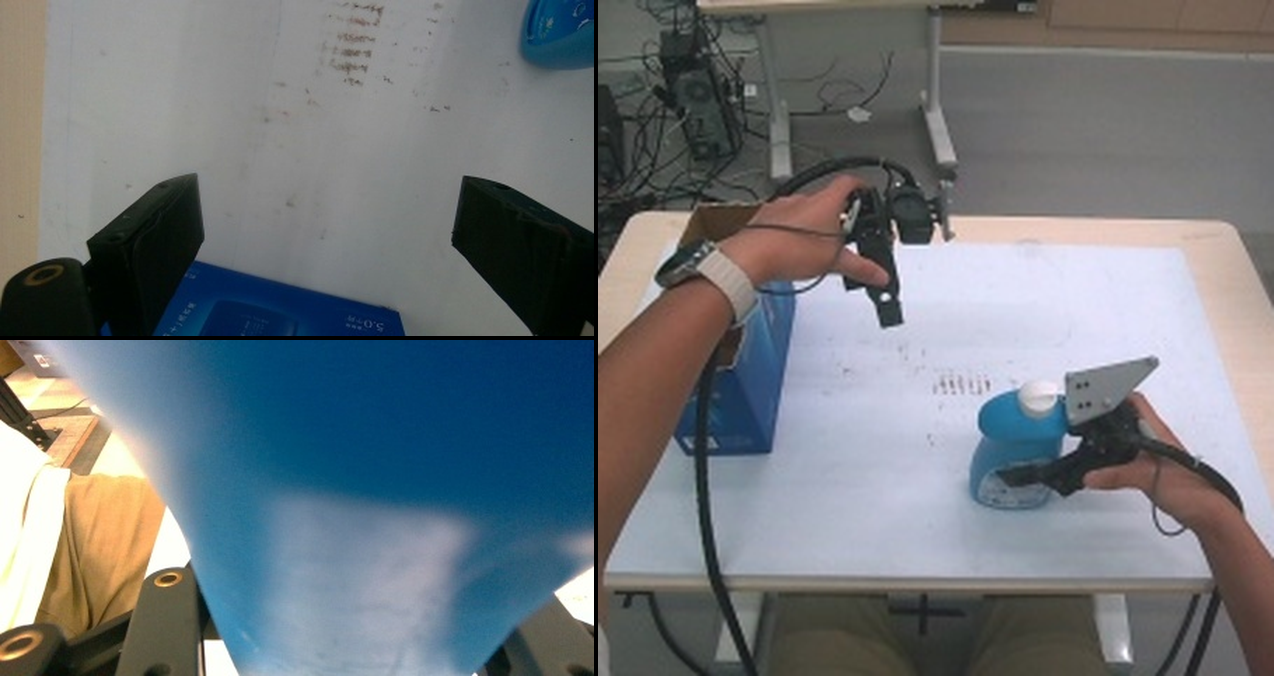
Q: how far away is the spot at (118,536) from the camera in this shot
Roughly is fine. Answer in a sentence.
A: The camera is separated from the spot at (118,536) by 31cm.
Q: Calculate the distance from the spot at (23,374) to the spot at (130,480). Roughly is fine. Answer in a sentence.
A: Measured point to point, the spot at (23,374) and the spot at (130,480) are 225cm apart.
Q: How far do you reckon the spot at (73,615) is from the spot at (26,598)? Roughly is fine. Answer in a sentence.
A: The straight-line distance between the spot at (73,615) and the spot at (26,598) is 5cm.
Q: how far away is the spot at (73,615) from the camera in this shot
Roughly is fine. Answer in a sentence.
A: The spot at (73,615) is at a depth of 27cm.
